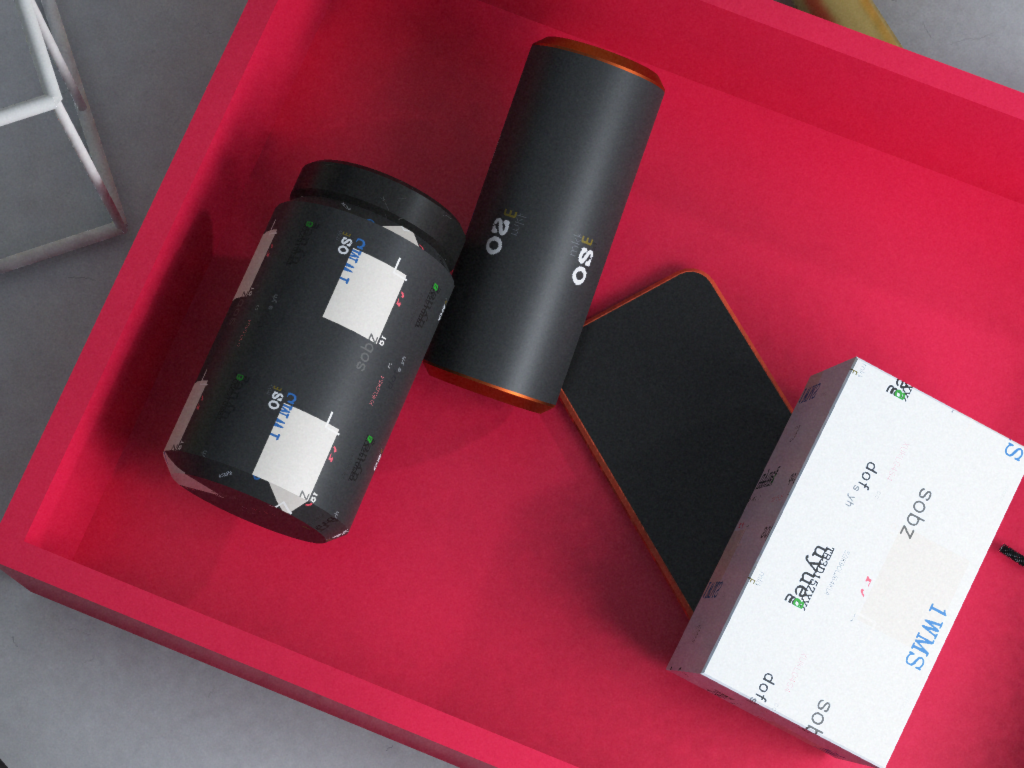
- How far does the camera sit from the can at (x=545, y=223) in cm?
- 75.9 cm
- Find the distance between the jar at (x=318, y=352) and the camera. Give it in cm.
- 72.1 cm
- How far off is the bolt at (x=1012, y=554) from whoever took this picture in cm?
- 79.1 cm
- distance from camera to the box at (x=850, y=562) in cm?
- 72.0 cm
